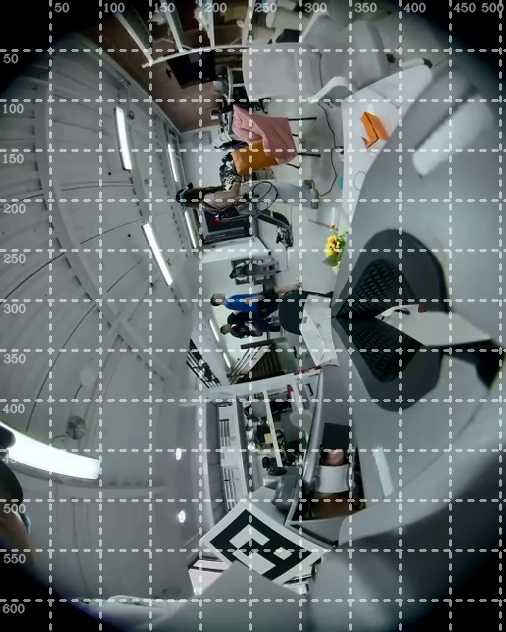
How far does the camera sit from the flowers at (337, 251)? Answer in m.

About 0.60m

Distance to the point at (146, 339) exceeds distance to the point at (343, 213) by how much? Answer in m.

About 1.62m

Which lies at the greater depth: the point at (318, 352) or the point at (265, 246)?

The point at (265, 246)

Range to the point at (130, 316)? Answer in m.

About 1.96m

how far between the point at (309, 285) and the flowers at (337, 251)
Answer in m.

About 1.78m

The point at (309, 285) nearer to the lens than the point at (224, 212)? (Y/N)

N

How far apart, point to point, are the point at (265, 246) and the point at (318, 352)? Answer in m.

About 4.83m

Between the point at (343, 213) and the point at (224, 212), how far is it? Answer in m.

About 1.20m

